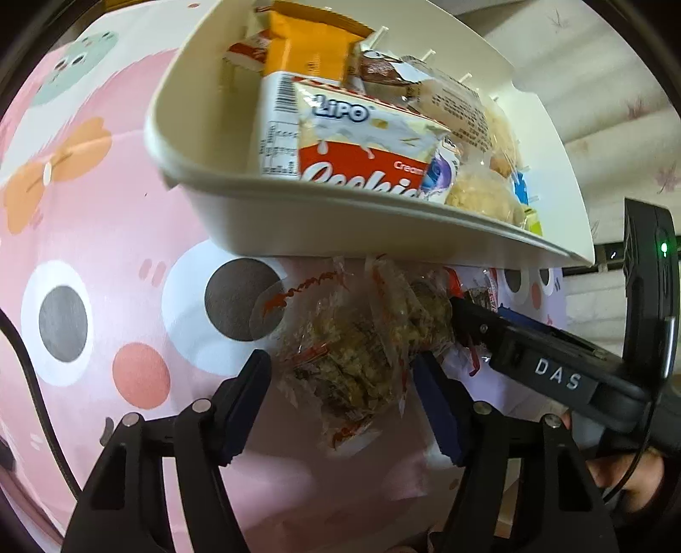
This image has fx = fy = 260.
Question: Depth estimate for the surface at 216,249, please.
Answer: 12.1 cm.

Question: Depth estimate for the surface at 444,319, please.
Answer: 14.0 cm.

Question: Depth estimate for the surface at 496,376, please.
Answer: 19.8 cm.

